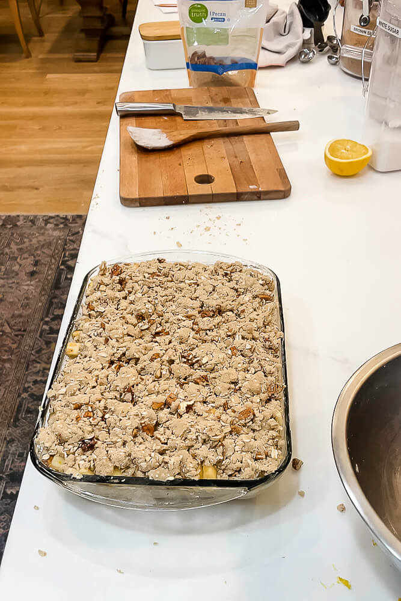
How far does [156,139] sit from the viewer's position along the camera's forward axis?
41.9 inches

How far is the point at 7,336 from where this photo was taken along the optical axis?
165 centimetres

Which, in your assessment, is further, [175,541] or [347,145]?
[347,145]

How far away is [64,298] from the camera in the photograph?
1776mm

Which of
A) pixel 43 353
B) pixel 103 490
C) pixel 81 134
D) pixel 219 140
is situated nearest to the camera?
pixel 103 490

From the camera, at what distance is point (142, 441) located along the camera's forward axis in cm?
51

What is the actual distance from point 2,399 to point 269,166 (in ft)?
3.32

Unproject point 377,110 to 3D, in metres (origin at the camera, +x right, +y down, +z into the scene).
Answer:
(0.34, -0.37, 0.98)

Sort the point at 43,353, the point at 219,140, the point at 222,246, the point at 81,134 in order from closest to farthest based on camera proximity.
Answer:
the point at 222,246, the point at 219,140, the point at 43,353, the point at 81,134

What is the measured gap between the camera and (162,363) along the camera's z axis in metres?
0.60

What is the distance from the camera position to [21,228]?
207 centimetres

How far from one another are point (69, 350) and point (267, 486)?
0.28 metres

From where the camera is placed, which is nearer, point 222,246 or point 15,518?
point 15,518

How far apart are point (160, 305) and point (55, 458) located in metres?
0.24

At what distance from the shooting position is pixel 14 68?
11.1ft

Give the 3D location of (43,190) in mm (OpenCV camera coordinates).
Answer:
(-710, -499, 2309)

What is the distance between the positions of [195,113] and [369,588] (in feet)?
3.23

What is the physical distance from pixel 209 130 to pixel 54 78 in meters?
2.58

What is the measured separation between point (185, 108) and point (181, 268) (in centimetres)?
59

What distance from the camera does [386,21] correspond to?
90cm

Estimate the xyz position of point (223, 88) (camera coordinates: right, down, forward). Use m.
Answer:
(0.06, -0.54, 1.30)

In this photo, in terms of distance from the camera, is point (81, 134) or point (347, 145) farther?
point (81, 134)

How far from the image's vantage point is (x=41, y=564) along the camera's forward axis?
50 cm
